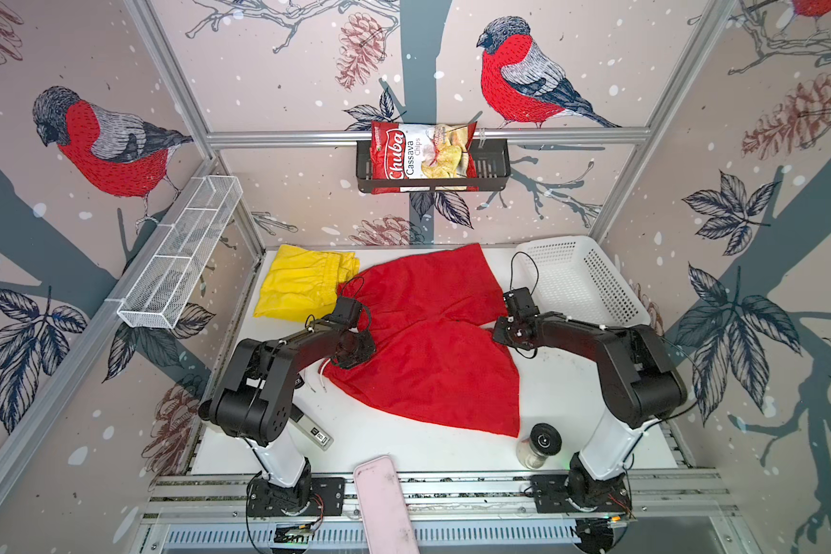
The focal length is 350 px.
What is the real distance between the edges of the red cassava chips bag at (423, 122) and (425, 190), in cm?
17.0
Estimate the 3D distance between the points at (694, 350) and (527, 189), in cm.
62.9
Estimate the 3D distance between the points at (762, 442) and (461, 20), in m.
1.071
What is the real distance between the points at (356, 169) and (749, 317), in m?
0.921
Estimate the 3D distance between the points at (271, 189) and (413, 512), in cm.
97.6
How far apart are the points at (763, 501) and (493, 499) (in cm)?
51.4
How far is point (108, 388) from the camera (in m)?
0.661
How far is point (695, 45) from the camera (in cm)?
79.5
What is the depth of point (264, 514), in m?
0.722
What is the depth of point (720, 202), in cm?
75.1
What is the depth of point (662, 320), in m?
0.941
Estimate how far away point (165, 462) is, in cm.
79.9
